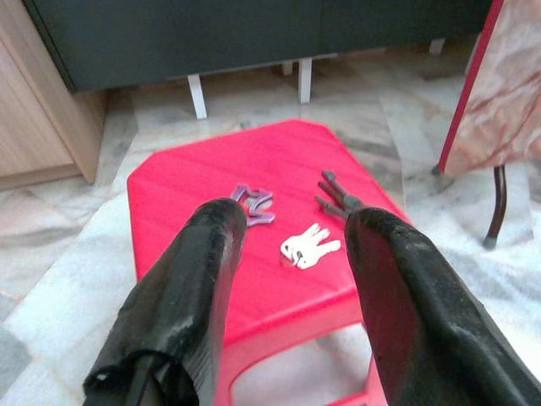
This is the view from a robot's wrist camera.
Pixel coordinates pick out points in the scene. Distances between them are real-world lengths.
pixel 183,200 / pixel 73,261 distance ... 643 millimetres
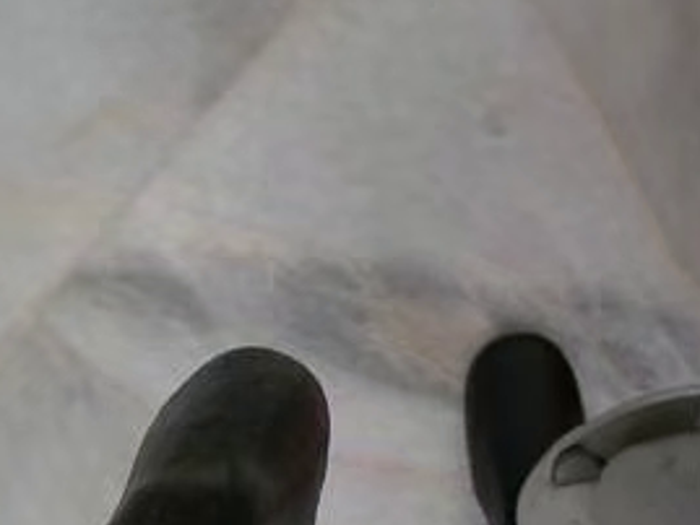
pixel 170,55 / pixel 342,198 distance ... 130 millimetres
